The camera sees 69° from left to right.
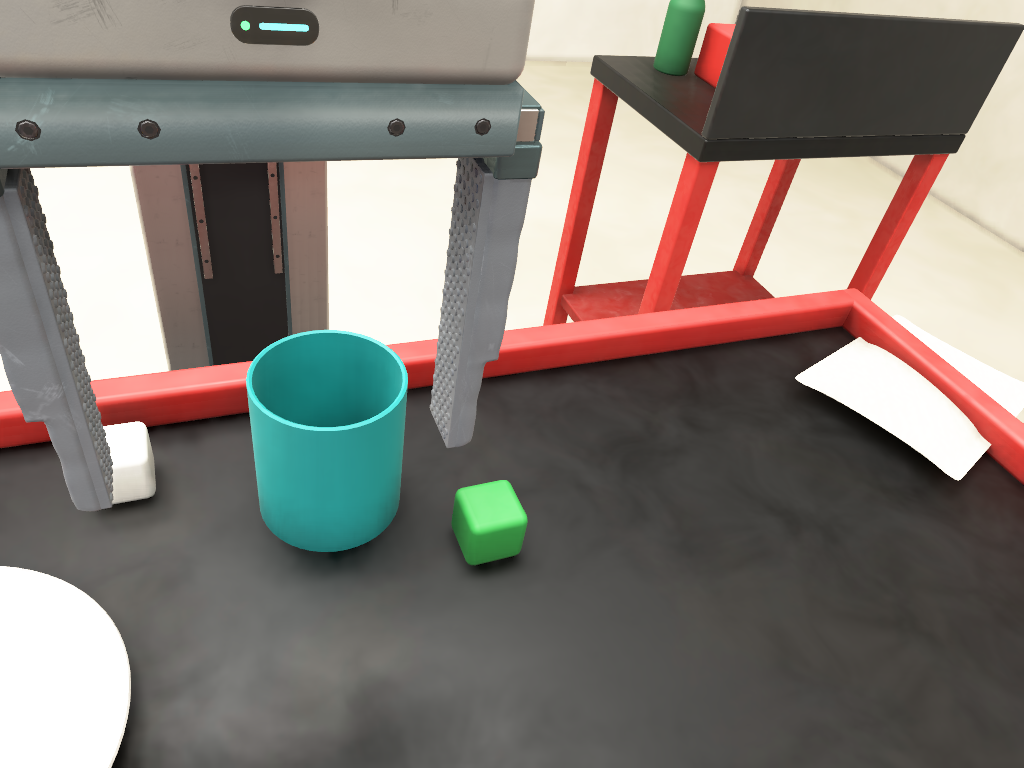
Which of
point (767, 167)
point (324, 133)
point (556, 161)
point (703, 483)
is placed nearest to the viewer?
point (324, 133)

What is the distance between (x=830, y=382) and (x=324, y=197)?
2.283 ft

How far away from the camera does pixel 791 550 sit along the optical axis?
1.621 feet

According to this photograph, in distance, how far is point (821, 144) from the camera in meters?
1.330

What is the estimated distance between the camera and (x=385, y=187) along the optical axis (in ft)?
8.788

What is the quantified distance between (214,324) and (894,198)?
1.359m

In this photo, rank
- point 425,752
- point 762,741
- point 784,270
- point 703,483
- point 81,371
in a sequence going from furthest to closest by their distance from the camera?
point 784,270 > point 703,483 > point 762,741 > point 425,752 > point 81,371

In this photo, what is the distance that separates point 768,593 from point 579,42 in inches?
163.45

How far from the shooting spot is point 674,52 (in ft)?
4.742

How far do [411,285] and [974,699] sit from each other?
193.9cm

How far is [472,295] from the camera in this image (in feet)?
0.838

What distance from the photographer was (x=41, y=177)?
7.846ft

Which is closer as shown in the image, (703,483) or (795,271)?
(703,483)

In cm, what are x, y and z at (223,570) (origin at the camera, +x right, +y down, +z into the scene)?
(-16.3, 10.5, 42.2)

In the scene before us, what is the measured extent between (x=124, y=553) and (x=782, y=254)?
2657mm

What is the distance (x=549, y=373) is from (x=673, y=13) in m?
1.100

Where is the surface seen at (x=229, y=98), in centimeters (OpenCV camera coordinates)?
(-6.6, -6.7, 17.5)

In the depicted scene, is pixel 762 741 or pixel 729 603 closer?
pixel 762 741

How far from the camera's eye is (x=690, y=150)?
4.164ft

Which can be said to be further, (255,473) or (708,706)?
(255,473)

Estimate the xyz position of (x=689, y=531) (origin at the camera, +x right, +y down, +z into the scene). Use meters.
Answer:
(0.117, 0.097, 0.494)

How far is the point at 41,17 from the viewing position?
151mm

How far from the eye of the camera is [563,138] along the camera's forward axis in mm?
3273
